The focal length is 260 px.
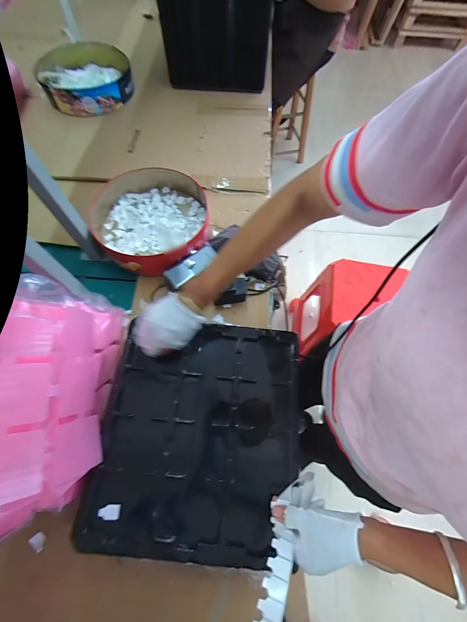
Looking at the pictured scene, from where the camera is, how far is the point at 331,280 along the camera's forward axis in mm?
922

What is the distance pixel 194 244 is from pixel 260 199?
0.258m

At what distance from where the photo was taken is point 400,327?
0.724 ft

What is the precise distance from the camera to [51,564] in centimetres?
42.2

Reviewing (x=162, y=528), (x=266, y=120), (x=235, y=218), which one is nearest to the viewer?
(x=162, y=528)

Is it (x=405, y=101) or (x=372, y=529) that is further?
(x=372, y=529)

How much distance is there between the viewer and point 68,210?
52.5 cm

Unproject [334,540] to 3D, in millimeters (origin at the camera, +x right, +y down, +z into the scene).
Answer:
(128, 293, 337)

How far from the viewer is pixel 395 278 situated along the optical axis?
886mm

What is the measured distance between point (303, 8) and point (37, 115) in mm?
1134

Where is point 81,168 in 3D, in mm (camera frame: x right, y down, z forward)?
(-505, -474, 880)

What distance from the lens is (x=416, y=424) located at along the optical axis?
0.211 metres

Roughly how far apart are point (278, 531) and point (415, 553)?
0.163 meters

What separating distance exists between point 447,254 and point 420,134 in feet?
0.314

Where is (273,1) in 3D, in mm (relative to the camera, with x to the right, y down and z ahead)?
(155, -1201, 1023)

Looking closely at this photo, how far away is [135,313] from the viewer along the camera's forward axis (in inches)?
23.89

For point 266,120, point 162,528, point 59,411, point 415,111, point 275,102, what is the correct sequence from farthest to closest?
point 275,102 > point 266,120 > point 162,528 > point 59,411 > point 415,111

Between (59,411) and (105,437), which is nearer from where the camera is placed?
(59,411)

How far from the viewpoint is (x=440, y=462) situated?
0.644 ft

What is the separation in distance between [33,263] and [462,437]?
594 millimetres

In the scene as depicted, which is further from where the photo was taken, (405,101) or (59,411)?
(59,411)

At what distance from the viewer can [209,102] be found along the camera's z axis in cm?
88.6

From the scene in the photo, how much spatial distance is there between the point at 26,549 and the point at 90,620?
15.1cm
